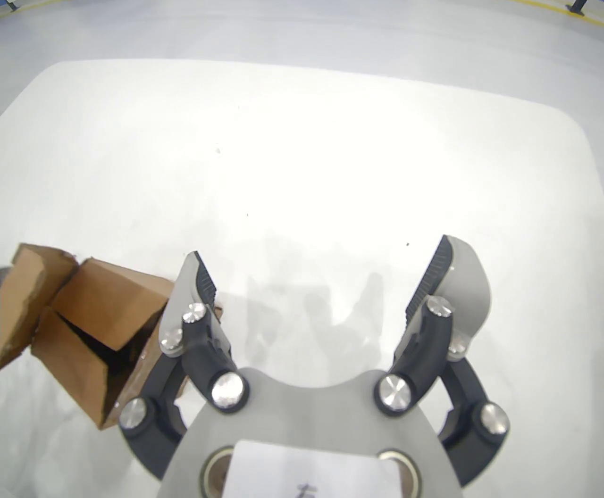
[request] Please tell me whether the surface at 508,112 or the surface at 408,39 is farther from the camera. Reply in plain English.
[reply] Given the surface at 508,112 and the surface at 408,39, the farther one from the lens is the surface at 408,39.
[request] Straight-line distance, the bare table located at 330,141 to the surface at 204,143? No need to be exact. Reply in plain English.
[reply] The direct distance between the bare table located at 330,141 and the surface at 204,143 works out to 17cm.
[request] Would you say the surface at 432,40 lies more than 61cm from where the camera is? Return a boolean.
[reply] true
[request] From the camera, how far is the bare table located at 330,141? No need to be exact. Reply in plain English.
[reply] The z-distance from the camera to the bare table located at 330,141 is 28cm.
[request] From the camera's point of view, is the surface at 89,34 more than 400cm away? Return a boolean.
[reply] false
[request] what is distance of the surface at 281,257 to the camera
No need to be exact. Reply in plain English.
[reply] From the lens, the surface at 281,257 is about 23cm away.
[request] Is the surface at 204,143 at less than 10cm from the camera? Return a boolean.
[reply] false
